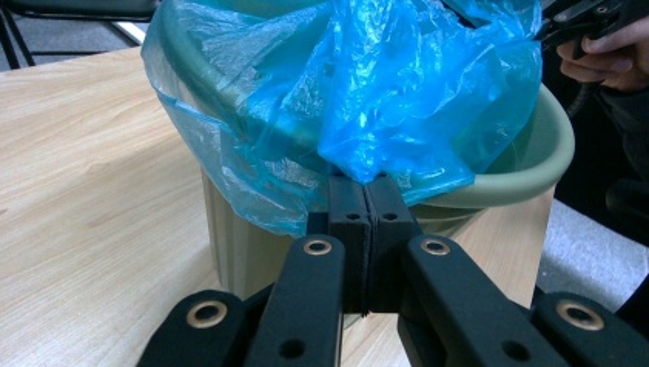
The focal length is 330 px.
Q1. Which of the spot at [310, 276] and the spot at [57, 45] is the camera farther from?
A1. the spot at [57, 45]

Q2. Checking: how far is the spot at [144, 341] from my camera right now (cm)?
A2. ~22.8 cm

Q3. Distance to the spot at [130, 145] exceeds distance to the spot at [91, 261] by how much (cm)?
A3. ~9.1 cm

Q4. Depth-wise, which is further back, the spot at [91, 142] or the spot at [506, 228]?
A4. the spot at [506, 228]

